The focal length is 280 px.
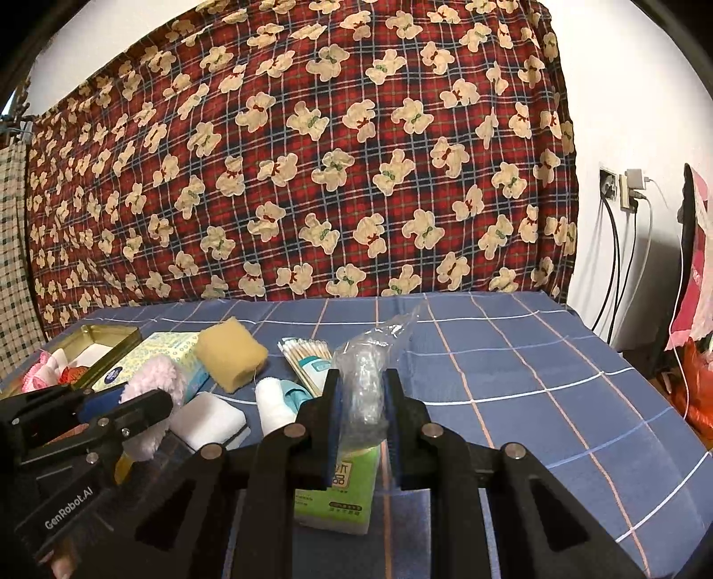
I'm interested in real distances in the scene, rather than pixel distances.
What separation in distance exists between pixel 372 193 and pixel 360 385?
1.341 ft

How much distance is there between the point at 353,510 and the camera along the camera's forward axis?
4.78 inches

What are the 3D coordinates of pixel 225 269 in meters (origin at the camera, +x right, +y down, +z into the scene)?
(-0.261, -0.073, 0.485)

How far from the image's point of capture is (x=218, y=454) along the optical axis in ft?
0.205

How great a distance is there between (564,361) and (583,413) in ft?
0.306

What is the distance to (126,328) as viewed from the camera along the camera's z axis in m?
0.294

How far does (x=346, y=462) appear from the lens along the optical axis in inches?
6.04

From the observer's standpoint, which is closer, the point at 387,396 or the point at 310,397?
the point at 387,396

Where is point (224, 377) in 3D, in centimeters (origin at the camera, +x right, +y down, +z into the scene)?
(-13.5, 7.1, 24.4)

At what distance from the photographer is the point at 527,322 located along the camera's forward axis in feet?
1.209

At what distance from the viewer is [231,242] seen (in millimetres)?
462

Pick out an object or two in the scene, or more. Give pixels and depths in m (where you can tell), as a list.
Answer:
- white sponge block (209, 421): 0.181 m
- crumpled clear plastic bag (367, 379)
- yellow sponge (232, 356): 0.248 m
- white roll (274, 408): 0.199 m
- green tissue pack (345, 490): 0.134 m

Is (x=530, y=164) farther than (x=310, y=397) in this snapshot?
Yes

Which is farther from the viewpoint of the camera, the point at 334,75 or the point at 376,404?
the point at 334,75

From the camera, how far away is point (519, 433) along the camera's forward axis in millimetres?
187

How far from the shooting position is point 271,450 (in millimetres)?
67

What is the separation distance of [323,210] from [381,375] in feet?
1.316

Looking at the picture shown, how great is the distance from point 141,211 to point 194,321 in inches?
10.81
